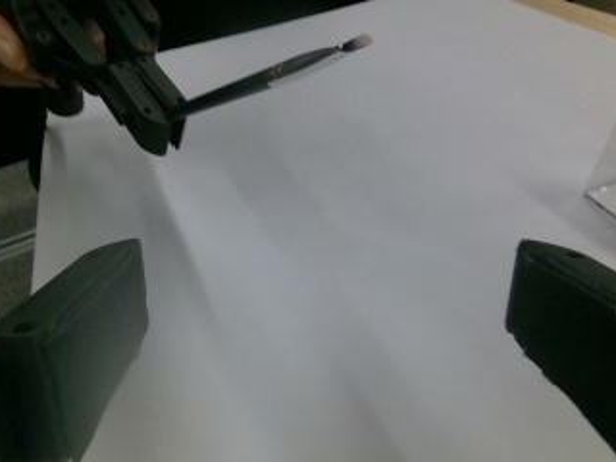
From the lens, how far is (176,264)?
23.6 cm

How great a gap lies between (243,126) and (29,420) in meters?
0.299

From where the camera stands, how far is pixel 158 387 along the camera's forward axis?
18.4 cm

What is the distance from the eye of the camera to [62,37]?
7.13 inches

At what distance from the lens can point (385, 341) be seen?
19.3 cm

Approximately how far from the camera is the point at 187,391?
0.183 metres

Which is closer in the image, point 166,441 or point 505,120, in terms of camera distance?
point 166,441

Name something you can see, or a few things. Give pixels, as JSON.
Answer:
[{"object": "brush", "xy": [268, 72]}]

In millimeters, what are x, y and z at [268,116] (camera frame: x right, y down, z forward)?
(-33, -94, 342)

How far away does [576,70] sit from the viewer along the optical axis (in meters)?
0.349

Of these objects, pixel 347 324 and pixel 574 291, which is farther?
pixel 347 324

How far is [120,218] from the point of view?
0.268m

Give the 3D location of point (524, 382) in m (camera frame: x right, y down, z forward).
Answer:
(0.089, 0.062, 0.175)

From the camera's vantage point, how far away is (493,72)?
35.9cm

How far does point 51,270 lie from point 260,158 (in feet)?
0.502

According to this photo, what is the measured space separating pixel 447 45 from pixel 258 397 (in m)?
0.369

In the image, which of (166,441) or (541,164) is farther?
(541,164)

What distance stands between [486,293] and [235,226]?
143mm
